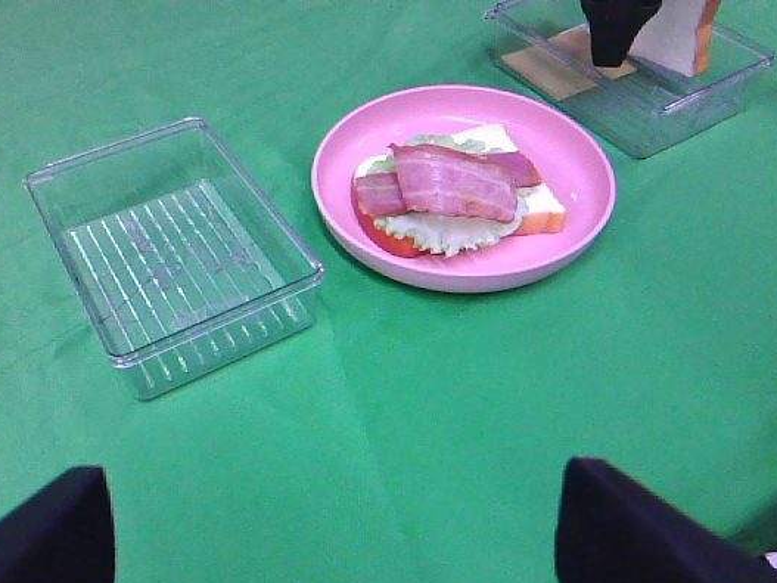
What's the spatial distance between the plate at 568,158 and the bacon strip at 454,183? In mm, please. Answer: 123
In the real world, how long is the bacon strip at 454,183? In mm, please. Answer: 81
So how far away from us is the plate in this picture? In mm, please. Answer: 542
